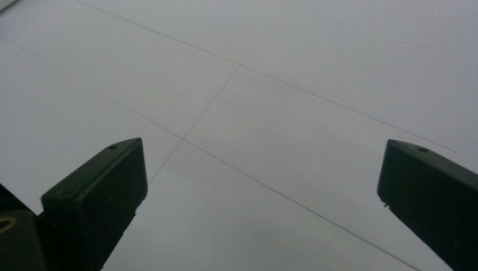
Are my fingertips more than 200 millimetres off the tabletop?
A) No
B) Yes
A)
